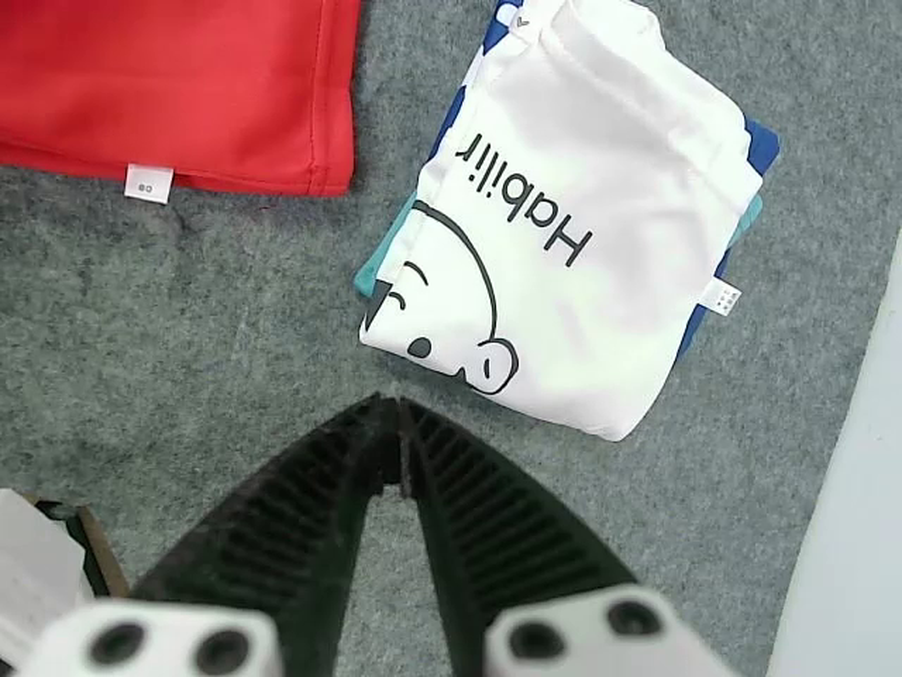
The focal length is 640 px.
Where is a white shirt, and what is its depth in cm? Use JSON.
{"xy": [620, 127], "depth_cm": 25.8}
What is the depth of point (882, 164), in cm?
43.4
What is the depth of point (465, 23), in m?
0.30
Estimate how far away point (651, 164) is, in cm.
26.9
